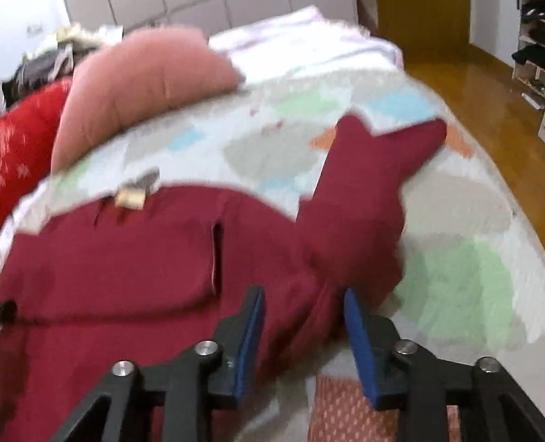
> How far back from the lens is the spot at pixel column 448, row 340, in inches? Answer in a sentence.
Relative to the camera, the spot at pixel column 448, row 340 sits at a depth of 5.5 in.
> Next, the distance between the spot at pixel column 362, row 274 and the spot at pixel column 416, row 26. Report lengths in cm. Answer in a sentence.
The actual distance between the spot at pixel column 362, row 274 and the spot at pixel column 416, row 26 is close to 282.1 cm.
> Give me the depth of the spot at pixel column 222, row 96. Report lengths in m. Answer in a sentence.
Measured from the camera, the spot at pixel column 222, row 96 is 0.481 m away.
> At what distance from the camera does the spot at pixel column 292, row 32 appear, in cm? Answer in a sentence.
Along the camera's viewing axis, the spot at pixel column 292, row 32 is 79.5 cm out.
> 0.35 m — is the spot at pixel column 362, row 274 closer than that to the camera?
yes
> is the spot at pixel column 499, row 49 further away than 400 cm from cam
no
